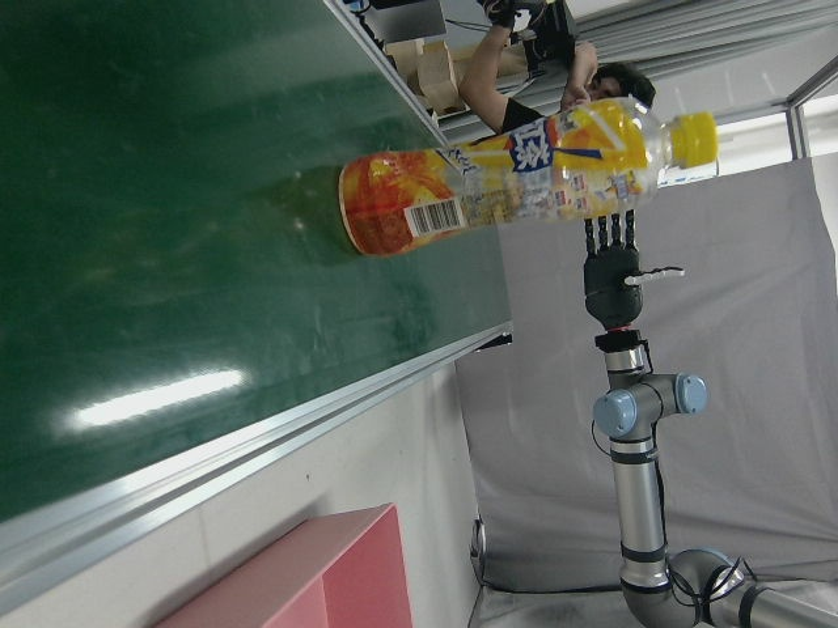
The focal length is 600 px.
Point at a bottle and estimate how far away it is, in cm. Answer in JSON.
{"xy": [592, 160], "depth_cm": 33.1}
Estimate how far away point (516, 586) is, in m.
1.544
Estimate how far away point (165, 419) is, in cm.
17.9
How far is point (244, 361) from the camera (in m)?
0.227
